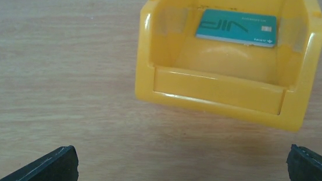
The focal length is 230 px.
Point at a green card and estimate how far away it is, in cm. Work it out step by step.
Position in the image: (237, 29)
Edges: (200, 23), (276, 32)
Span in pixels = sqrt((276 - 200)^2 + (32 - 23)^2) = 77 px
Physical span: about 8.6 cm
Depth = focal length * physical span / span in pixels = 230 * 8.6 / 77 = 25.7 cm
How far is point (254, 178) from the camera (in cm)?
15.5
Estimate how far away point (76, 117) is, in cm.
19.7
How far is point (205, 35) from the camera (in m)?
0.255
